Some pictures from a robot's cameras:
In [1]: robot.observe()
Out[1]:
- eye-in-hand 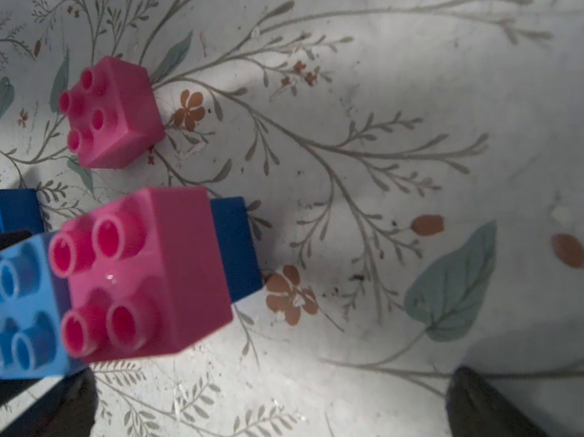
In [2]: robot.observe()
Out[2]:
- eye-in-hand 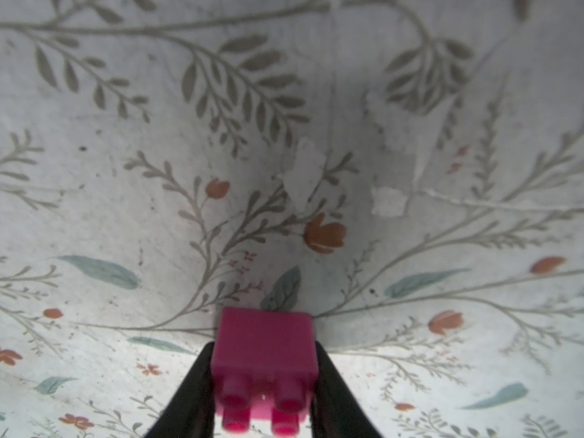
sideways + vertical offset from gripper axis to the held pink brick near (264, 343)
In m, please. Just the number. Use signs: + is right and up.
(-0.001, 0.019)
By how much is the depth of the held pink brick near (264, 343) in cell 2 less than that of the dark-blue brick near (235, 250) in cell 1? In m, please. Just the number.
0.043
